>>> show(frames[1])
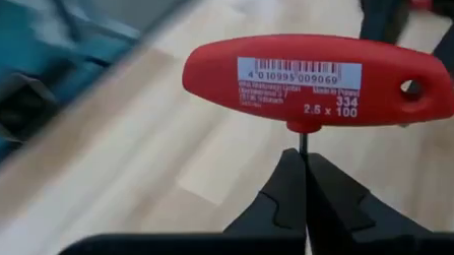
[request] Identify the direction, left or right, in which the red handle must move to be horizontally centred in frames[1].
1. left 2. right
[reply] 1.
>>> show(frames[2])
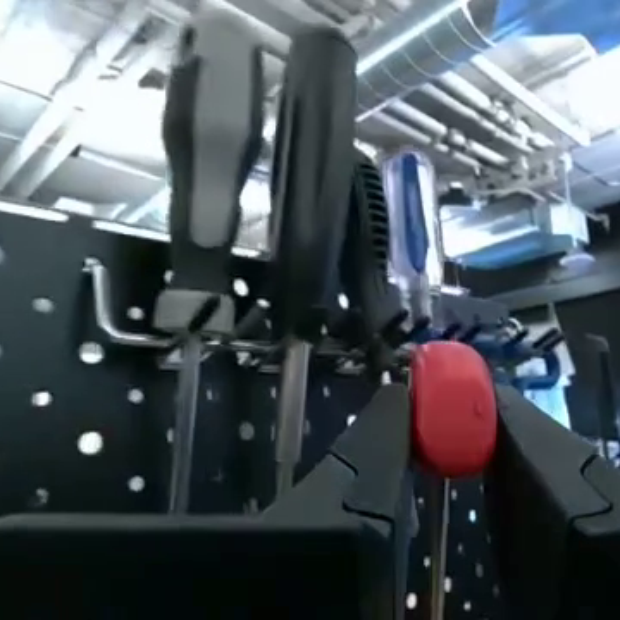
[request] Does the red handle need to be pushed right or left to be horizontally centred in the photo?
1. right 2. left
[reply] 2.
